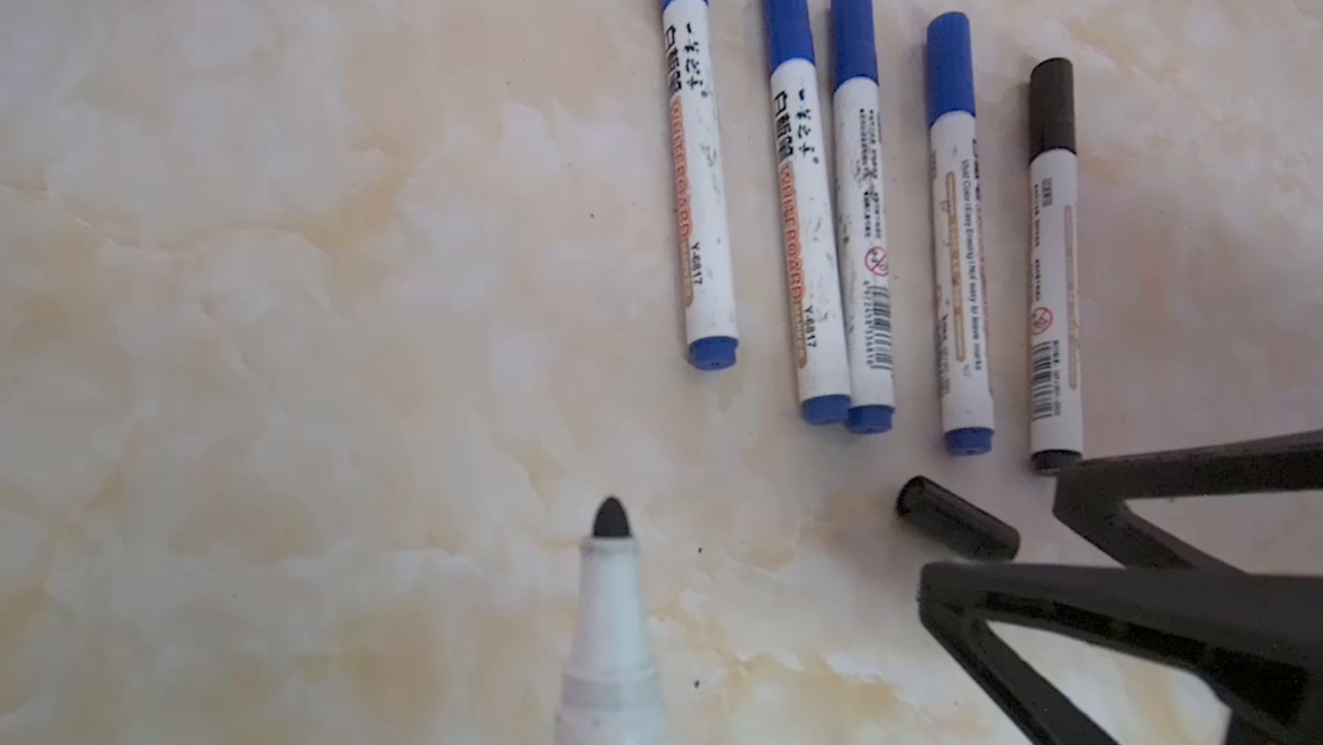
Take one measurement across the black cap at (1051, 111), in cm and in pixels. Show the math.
True size ≈ 3.2 cm
Endpoints: (1051, 58), (1051, 150)
Size in pixels = 150 - 58 = 92 px
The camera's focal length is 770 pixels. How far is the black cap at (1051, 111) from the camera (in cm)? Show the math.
Distance = focal length · true size / size in pixels = 770 · 3.2 / 92 = 26.8 cm
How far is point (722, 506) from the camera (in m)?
0.212
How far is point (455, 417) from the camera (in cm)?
19.6
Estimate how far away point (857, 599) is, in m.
0.219
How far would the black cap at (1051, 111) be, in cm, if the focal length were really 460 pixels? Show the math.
Distance = focal length · true size / size in pixels = 460 · 3.2 / 92 = 16.0 cm
